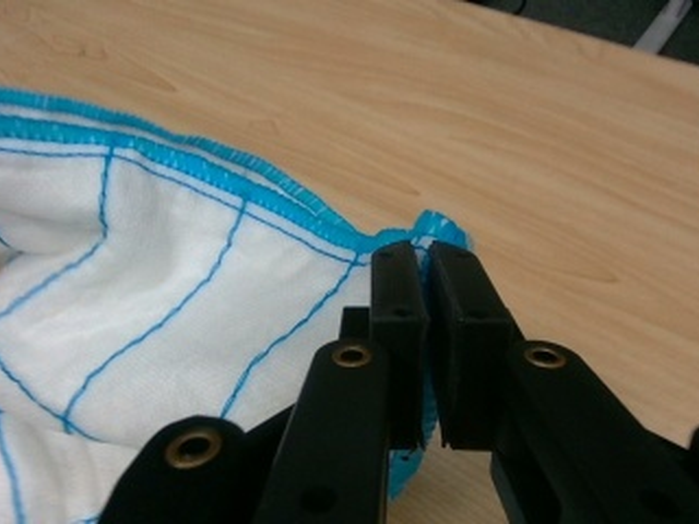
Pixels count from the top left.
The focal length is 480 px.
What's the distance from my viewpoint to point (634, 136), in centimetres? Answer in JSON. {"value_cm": 25.1}
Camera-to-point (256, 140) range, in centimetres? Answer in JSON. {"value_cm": 27.0}
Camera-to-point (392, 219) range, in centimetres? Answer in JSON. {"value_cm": 22.8}
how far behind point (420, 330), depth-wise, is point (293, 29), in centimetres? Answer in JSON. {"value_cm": 26.5}
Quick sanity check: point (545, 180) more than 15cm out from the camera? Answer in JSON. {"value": true}
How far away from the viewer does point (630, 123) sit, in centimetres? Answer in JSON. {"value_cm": 25.8}
